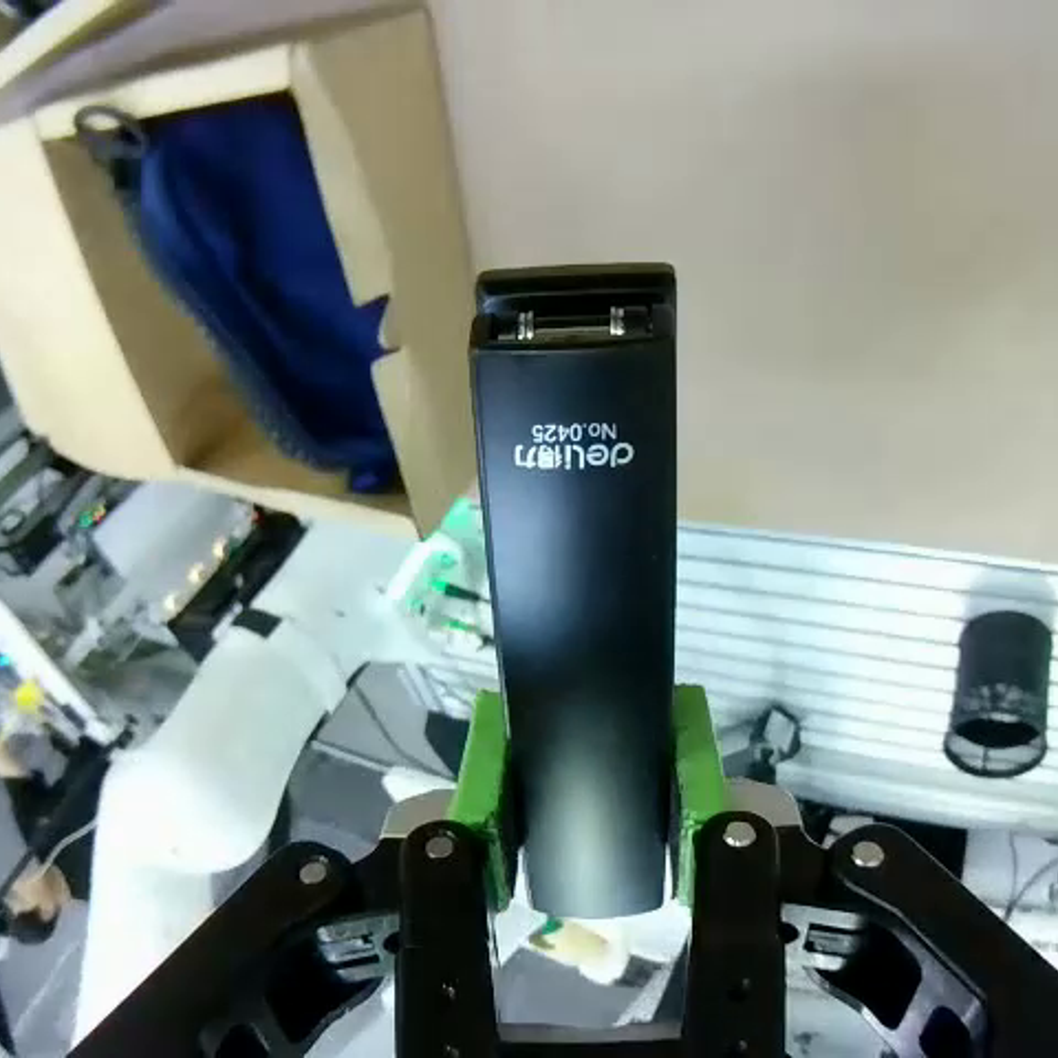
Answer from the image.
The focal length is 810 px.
Q1. The stapler less wide than 2.6 in?
A1. yes

